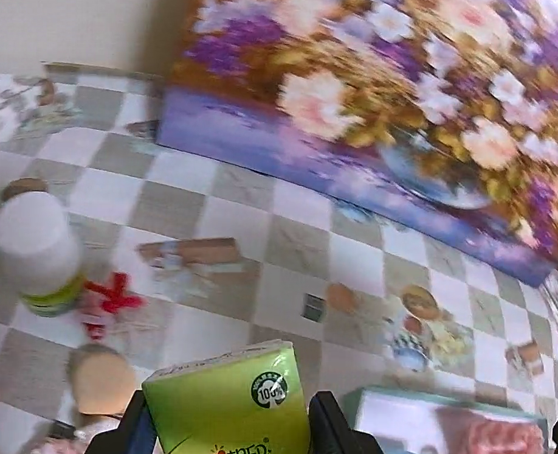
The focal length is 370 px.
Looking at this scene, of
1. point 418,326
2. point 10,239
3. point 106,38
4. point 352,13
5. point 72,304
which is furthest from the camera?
point 106,38

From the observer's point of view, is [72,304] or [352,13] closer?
[72,304]

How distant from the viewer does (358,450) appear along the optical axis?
7.7cm

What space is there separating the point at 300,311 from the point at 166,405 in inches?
9.53

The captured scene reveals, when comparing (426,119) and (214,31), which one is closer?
(214,31)

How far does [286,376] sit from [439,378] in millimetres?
306

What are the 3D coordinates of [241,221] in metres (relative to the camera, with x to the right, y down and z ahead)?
(-0.037, -0.006, 0.365)

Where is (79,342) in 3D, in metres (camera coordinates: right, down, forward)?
(-0.153, 0.085, 0.248)

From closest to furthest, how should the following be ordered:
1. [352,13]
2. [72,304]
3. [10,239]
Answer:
[10,239] → [72,304] → [352,13]

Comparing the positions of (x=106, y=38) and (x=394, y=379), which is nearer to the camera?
(x=394, y=379)

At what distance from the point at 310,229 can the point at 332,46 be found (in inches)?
7.43

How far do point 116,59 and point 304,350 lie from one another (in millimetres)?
427

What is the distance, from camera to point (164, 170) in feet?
1.227

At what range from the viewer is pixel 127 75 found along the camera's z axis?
38.7 cm

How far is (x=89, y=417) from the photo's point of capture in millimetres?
217

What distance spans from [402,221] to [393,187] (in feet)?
0.160

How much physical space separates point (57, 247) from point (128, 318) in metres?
0.101

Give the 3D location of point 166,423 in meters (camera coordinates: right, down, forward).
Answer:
(-0.031, 0.054, 0.090)

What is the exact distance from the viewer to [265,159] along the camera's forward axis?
0.401m

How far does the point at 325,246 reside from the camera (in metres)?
0.380

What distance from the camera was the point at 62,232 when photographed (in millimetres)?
197

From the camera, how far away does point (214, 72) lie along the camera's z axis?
347mm

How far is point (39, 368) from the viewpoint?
22.4cm
